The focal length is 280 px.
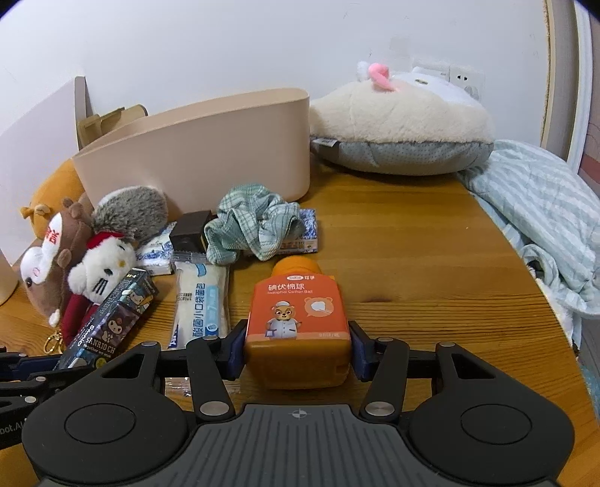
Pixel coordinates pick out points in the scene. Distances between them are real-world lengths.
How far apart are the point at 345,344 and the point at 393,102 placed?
275 mm

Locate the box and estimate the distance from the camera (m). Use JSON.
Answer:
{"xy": [113, 318], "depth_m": 0.166}

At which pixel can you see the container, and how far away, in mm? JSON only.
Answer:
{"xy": [210, 150], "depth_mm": 246}

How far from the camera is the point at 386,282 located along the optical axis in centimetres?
20.9

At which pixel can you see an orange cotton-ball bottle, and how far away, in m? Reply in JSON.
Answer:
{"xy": [298, 318], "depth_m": 0.121}

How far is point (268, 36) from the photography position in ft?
1.403

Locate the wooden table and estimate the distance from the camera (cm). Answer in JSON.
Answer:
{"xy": [413, 270], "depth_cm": 21.7}

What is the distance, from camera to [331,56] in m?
0.451

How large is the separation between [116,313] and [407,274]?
0.224 meters

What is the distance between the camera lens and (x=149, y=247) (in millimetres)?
246

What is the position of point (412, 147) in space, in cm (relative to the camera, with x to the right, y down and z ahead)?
(12.6, -12.7, 27.3)

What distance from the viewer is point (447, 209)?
0.939 feet

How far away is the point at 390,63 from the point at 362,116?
1.021ft

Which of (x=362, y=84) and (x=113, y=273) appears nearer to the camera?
(x=113, y=273)

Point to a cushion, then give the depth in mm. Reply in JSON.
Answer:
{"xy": [401, 127], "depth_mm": 265}

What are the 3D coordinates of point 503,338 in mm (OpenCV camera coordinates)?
(145, 54, 153)

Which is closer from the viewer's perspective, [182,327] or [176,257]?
[182,327]

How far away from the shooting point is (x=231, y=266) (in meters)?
0.239

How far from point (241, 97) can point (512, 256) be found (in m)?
0.425

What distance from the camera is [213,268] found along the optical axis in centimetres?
21.9

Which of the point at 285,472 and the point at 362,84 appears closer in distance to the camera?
the point at 285,472

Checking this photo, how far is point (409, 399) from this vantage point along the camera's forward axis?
0.132m
